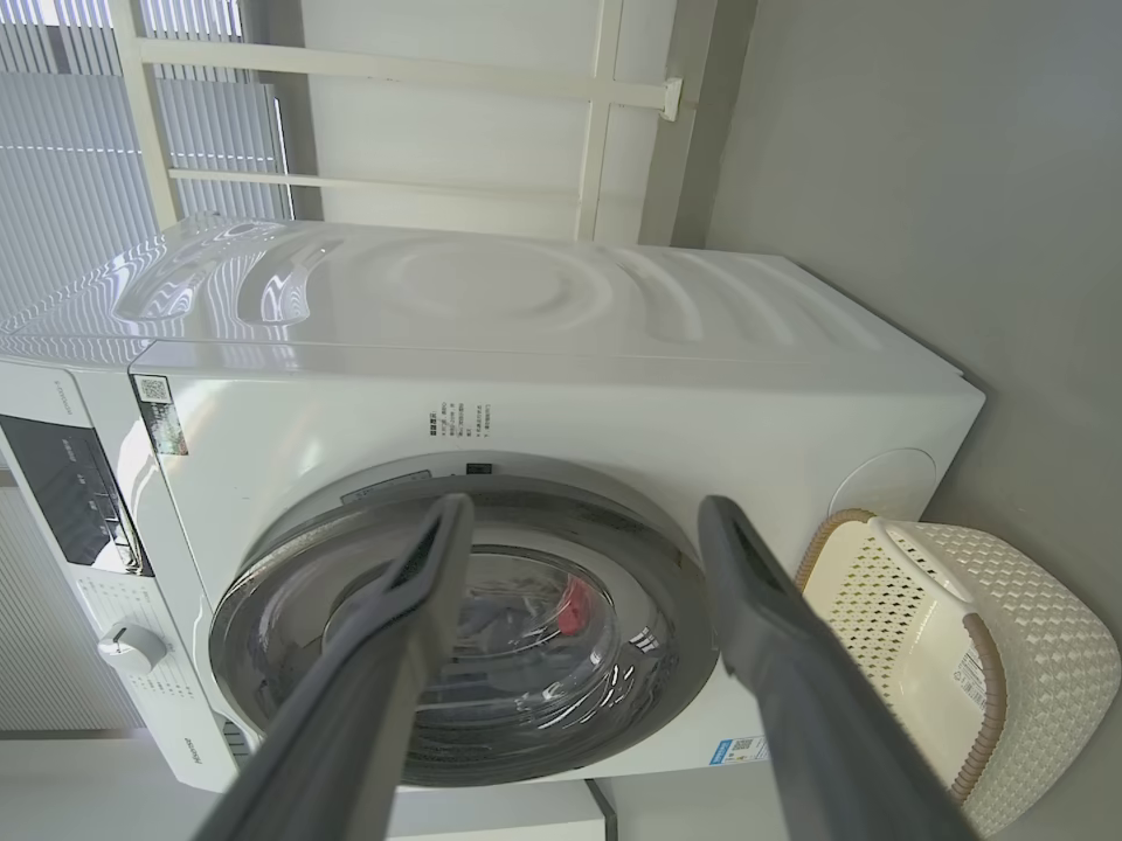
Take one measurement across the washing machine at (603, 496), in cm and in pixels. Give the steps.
Physical size ~ 74.8 cm
Endpoints: (30, 508), (932, 490)
Apparent size = sqrt((932 - 30)**2 + (508 - 490)**2) = 902 px
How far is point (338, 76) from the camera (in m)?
0.91
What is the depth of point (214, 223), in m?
0.63
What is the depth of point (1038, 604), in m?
0.37
